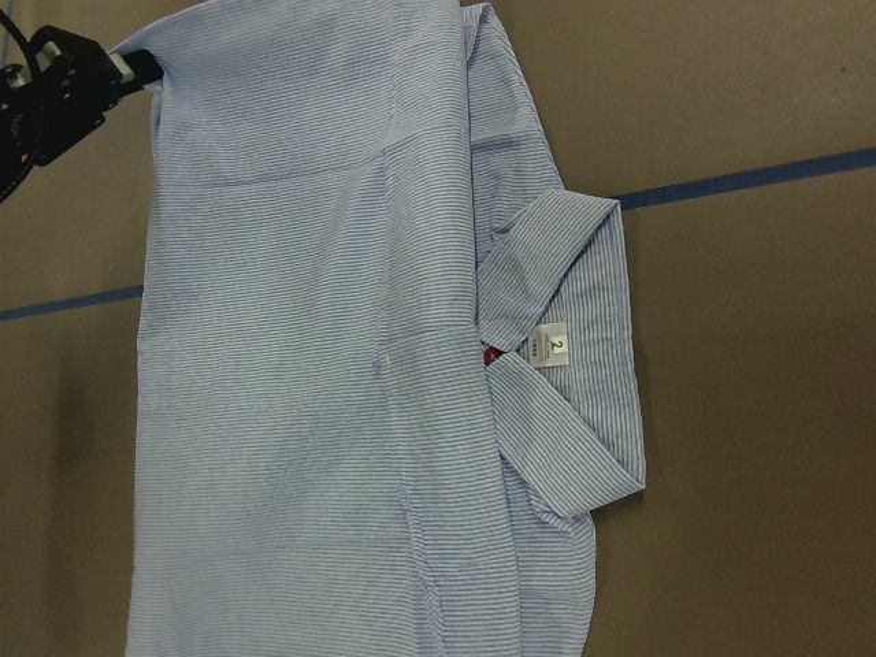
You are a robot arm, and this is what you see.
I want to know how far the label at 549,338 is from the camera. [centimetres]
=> 37.0cm
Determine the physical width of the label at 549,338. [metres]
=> 0.023m
